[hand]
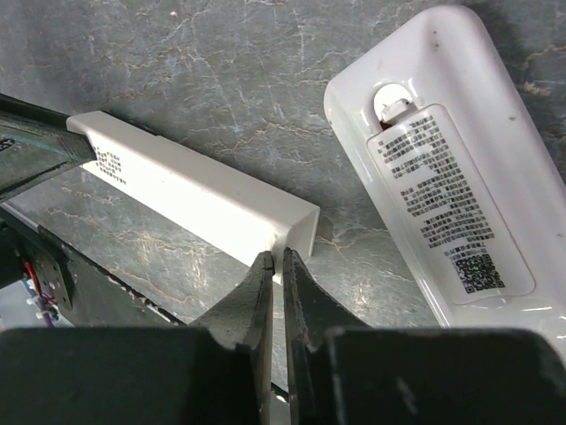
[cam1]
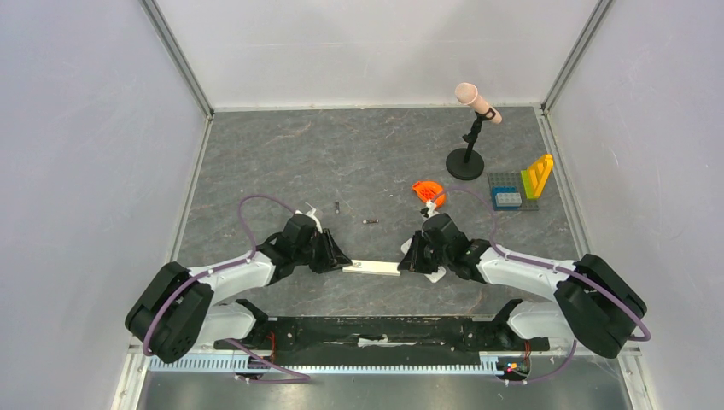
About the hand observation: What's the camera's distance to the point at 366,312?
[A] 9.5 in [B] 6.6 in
[B]

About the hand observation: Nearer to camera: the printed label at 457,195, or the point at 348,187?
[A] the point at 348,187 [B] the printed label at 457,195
[B]

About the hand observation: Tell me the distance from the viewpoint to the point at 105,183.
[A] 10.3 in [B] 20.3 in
[A]

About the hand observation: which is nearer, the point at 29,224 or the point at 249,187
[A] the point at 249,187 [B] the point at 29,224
[A]

